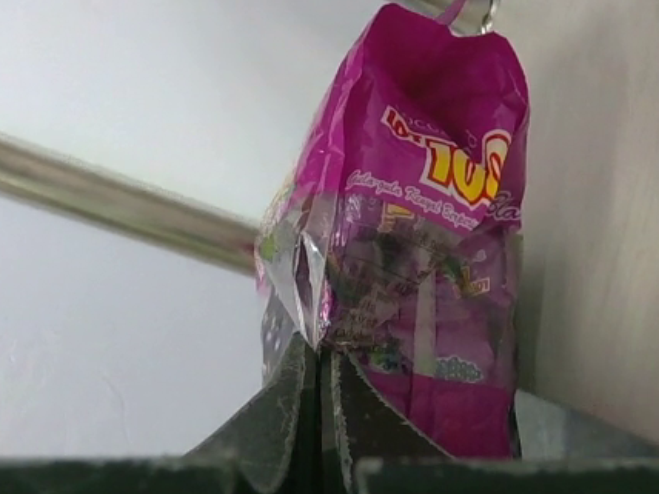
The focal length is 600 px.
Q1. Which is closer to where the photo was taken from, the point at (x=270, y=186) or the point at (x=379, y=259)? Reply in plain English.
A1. Measured from the camera, the closer of the point at (x=270, y=186) and the point at (x=379, y=259) is the point at (x=379, y=259).

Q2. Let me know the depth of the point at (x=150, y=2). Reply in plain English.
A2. In this image, the depth of the point at (x=150, y=2) is roughly 46.8 centimetres.

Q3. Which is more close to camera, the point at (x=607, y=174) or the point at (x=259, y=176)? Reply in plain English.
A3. Measured from the camera, the closer of the point at (x=607, y=174) and the point at (x=259, y=176) is the point at (x=607, y=174).

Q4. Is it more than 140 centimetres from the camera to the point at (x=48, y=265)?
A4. nope

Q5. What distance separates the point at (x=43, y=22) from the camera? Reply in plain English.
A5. From where the picture was taken, the point at (x=43, y=22) is about 51.0 centimetres away.

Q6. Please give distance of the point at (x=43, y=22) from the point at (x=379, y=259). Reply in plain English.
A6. Between the point at (x=43, y=22) and the point at (x=379, y=259), the distance is 49.1 centimetres.

